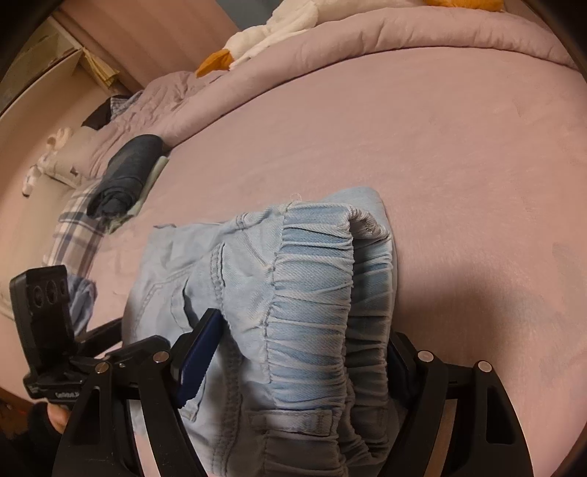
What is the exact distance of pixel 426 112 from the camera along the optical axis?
123 millimetres

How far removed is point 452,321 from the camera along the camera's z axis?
70 millimetres

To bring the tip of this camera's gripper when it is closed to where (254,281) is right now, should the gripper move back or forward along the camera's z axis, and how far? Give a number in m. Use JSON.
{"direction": "back", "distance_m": 0.043}

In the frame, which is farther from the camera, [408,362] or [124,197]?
[124,197]

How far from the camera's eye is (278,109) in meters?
0.23

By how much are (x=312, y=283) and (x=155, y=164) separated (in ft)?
1.47

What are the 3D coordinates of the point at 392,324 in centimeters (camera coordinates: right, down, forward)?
(4.1, 3.0, 8.3)

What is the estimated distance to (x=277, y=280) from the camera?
0.250ft

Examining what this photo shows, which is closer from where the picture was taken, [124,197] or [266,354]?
[266,354]

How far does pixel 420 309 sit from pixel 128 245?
370 mm

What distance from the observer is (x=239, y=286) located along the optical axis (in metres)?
0.09

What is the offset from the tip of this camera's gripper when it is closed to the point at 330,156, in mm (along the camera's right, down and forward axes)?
(25, -102, 18)

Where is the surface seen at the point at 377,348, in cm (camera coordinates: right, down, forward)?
(3.1, 3.6, 7.4)

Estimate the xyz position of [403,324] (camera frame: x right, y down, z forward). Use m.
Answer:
(0.045, 0.030, 0.080)

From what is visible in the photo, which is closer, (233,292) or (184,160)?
(233,292)

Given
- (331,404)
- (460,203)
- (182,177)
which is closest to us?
(331,404)

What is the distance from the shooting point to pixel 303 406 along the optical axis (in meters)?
0.06

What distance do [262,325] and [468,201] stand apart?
4.34 inches

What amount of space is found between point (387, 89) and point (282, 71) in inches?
7.57

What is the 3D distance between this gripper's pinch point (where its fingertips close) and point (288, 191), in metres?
0.08

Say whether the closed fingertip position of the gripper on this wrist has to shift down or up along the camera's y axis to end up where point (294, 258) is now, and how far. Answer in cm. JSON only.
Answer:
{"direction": "up", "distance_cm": 3.4}

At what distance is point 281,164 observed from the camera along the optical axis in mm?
170

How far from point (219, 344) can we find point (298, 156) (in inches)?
5.56

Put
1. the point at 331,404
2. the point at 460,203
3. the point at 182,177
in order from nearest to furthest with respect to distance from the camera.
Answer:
the point at 331,404, the point at 460,203, the point at 182,177

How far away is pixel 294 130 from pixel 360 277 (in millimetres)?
160

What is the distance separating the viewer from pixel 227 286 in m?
0.09

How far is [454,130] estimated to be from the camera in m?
0.10
